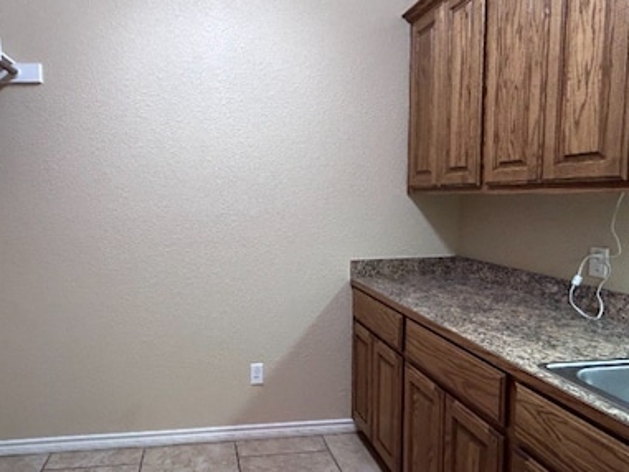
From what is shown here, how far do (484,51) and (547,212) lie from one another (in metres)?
0.76

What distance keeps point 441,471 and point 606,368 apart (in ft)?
2.32

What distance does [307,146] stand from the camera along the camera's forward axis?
8.30 feet

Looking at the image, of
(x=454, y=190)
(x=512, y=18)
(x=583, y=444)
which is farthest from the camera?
(x=454, y=190)

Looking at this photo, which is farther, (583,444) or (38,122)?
(38,122)

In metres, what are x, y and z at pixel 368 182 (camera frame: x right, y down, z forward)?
(0.28, -0.30, 2.65)

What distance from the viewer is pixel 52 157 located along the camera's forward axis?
7.06 ft

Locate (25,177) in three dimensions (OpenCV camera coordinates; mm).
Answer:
(-1495, -306, 2124)

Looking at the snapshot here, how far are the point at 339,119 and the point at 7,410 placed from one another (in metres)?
2.40

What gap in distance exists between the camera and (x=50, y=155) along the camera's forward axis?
7.04 ft

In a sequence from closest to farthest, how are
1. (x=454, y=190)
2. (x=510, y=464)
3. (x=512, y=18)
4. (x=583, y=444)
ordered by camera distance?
(x=583, y=444) < (x=510, y=464) < (x=512, y=18) < (x=454, y=190)

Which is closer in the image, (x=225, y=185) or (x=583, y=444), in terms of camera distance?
(x=583, y=444)

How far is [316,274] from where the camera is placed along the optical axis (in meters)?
2.61

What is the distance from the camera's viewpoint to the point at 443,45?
2.30m

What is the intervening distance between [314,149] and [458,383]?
141cm

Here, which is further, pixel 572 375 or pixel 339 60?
pixel 339 60

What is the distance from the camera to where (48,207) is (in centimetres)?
217

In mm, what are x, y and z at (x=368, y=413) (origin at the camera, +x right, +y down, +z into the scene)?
(257, 924, 2461)

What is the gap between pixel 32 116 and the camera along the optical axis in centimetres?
210

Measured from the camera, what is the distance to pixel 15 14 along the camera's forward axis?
6.73 feet

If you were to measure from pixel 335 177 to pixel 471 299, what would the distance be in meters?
0.94

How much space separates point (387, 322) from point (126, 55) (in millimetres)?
1857

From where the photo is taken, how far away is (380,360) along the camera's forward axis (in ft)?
7.57
